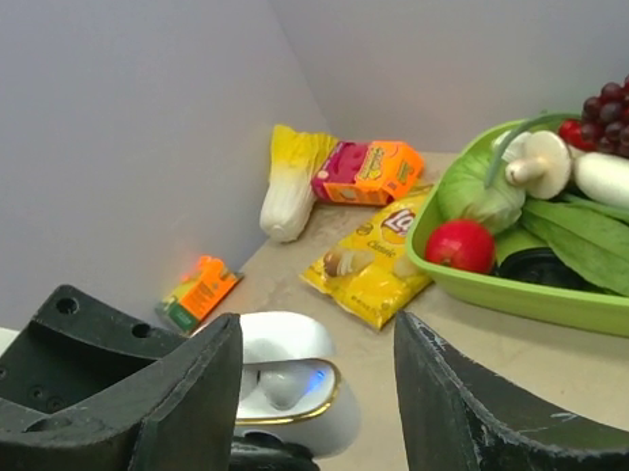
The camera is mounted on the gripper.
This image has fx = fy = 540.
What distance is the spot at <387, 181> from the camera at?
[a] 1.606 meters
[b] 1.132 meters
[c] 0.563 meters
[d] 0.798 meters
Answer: d
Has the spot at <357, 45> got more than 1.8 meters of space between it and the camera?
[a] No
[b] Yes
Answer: a
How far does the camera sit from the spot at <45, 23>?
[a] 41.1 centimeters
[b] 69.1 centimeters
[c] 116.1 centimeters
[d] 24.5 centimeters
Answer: b
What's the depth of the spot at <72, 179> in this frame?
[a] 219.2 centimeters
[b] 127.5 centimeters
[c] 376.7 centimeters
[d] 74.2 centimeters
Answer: d
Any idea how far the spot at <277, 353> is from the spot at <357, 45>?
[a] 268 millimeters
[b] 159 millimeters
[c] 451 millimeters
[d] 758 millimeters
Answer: d
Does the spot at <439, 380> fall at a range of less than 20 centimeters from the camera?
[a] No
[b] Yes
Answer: b
